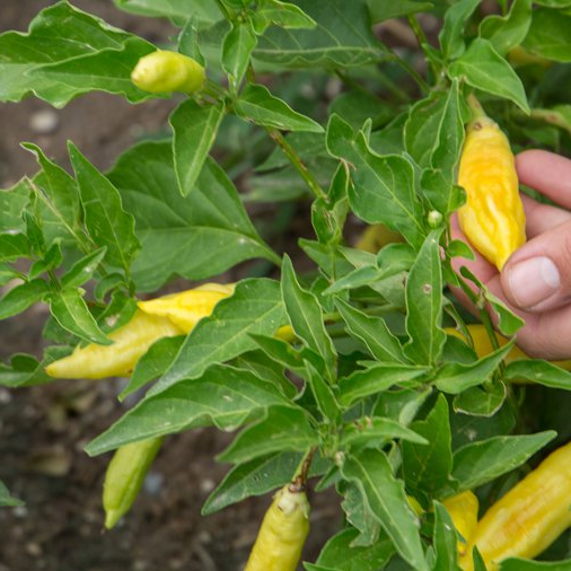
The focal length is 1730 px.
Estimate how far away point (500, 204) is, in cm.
62.9
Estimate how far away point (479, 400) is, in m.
0.60
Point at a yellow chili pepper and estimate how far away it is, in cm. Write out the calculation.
Position in the image: (491, 191)
Opposite edges: (475, 100), (500, 270)
Size in the image = sqrt((500 - 475)^2 + (270 - 100)^2) = 172 px
Physical size ≈ 6.3 cm
Distance from the camera = focal length * physical size / size in the image = 1730 * 6.3 / 172 = 63.4 cm
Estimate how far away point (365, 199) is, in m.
0.58
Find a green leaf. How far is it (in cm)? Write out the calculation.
Position in the image: (193, 407)
Opposite edges: (85, 448), (274, 385)
Size in the image = sqrt((274 - 85)^2 + (448 - 385)^2) = 199 px
Physical size ≈ 6.4 cm
Distance from the camera = focal length * physical size / size in the image = 1730 * 6.4 / 199 = 55.6 cm
